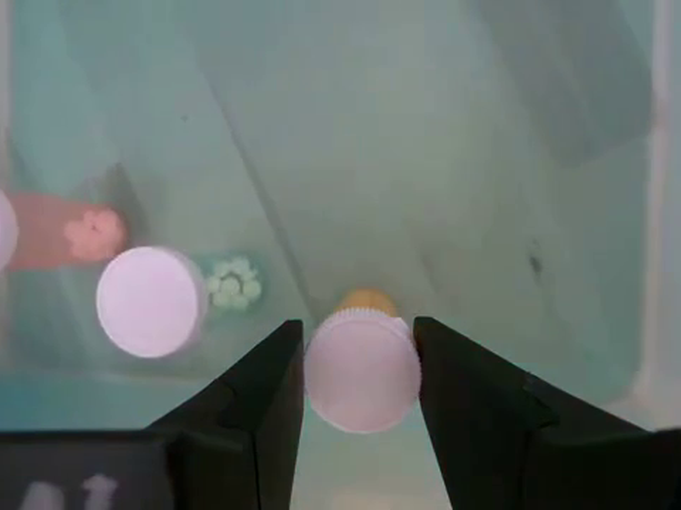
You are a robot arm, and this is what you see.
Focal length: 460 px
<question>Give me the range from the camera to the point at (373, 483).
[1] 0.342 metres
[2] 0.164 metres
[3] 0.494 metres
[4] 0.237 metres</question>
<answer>2</answer>
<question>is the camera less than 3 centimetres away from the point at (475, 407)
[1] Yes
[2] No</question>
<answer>2</answer>
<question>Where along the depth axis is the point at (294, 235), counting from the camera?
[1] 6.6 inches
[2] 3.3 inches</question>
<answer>1</answer>
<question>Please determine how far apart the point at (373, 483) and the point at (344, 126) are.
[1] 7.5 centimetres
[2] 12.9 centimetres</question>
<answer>2</answer>
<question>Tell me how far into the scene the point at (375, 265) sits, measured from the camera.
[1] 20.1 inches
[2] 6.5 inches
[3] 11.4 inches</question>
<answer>2</answer>
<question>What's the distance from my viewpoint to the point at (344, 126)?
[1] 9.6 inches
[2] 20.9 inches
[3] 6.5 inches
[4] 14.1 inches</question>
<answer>3</answer>
